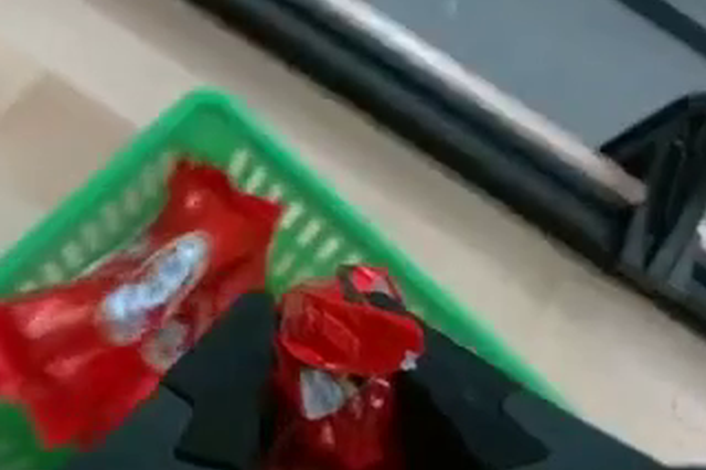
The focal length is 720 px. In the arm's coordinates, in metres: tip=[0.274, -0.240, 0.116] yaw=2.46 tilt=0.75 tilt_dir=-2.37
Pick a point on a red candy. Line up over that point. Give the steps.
Red candy: pixel (329, 356)
Spot straight below the gripper: (249, 417)
Offset right in the image: about -0.005 m (measured parallel to the ground, though from here the point appears right of the landing spot)
Offset up in the image: about -0.008 m (measured parallel to the ground, though from here the point appears above the landing spot)
Image right, in the arm's axes = (cos(yaw), sin(yaw)) = (cos(2.46), sin(2.46)) = (-0.777, 0.630)
Image up, in the arm's axes = (-sin(yaw), cos(yaw)) = (-0.630, -0.777)
Move = offset right * image right + offset up * image up = -0.005 * (-0.777, 0.630) + (-0.008) * (-0.630, -0.777) = (0.009, 0.003) m
New position = tip + move = (0.274, -0.240) + (0.009, 0.003) = (0.283, -0.237) m
Length of the move = sqrt(0.009^2 + 0.003^2) = 0.009 m
Lined up before the move (within 0.02 m)? 0.009 < 0.02, so yes
